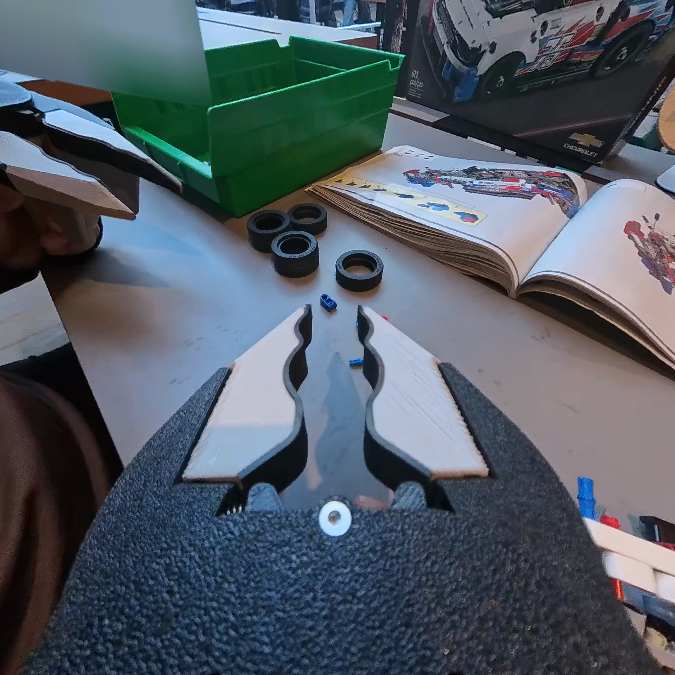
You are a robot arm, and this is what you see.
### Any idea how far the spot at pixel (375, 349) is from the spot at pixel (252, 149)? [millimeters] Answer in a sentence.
The distance separating the spot at pixel (375, 349) and the spot at pixel (252, 149) is roughly 278 mm.

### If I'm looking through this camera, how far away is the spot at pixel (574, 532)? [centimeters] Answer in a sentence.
From the lens, the spot at pixel (574, 532) is about 5.4 cm away.

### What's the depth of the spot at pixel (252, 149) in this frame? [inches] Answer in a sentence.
The distance between the lens and the spot at pixel (252, 149) is 11.0 in.

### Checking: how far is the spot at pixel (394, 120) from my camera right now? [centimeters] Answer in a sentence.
The camera sees the spot at pixel (394, 120) at a depth of 51.2 cm.

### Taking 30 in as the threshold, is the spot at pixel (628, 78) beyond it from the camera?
No

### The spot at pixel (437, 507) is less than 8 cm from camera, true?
Yes

